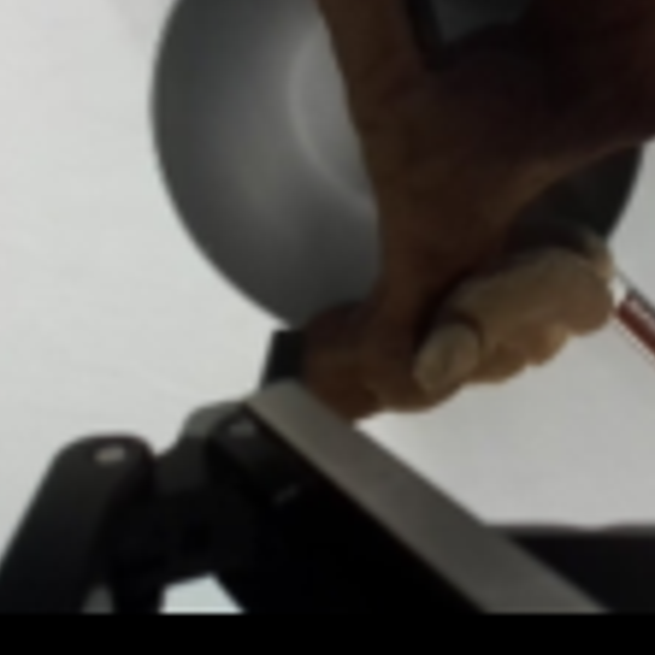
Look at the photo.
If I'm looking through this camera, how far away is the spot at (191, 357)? ~0.380 meters.
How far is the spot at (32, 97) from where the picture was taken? ~0.322 meters.
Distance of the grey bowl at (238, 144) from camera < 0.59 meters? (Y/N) Y.
